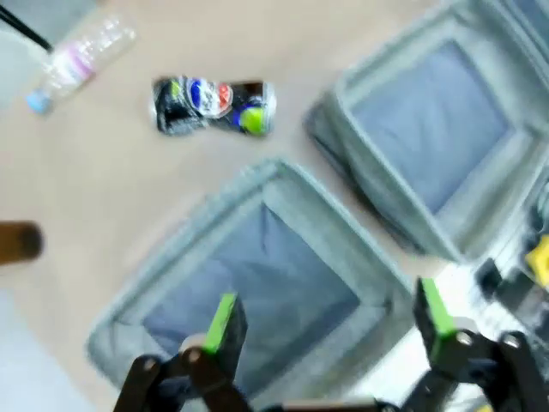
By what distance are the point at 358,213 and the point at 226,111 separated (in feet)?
0.597

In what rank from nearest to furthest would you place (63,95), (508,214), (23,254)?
(508,214) → (23,254) → (63,95)

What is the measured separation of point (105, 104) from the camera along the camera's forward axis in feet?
1.099

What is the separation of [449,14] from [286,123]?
0.254 meters

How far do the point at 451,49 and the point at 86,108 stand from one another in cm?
49.5

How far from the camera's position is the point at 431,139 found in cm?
34.6

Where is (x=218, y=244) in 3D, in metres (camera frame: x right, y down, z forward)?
(-0.060, 0.036, 0.329)

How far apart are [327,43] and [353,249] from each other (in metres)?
0.252

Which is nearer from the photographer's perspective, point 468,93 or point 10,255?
point 10,255

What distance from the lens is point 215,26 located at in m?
0.342

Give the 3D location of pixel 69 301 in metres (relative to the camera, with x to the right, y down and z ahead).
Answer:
(-0.263, 0.117, 0.328)

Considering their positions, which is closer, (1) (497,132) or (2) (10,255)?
(2) (10,255)

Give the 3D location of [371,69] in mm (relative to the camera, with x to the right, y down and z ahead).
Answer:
(97, -141, 278)

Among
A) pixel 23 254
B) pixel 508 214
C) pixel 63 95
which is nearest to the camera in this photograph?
pixel 508 214

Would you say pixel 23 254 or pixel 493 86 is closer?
pixel 23 254

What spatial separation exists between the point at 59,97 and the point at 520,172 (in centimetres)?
60.3

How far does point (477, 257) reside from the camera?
25.3cm

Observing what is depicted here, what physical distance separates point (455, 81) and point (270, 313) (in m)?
0.380

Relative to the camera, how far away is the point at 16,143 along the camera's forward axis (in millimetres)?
328

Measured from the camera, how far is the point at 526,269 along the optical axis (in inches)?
19.29

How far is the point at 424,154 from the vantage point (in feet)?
1.133

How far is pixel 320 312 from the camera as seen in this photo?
335 millimetres

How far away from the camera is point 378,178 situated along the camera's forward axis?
27.2cm
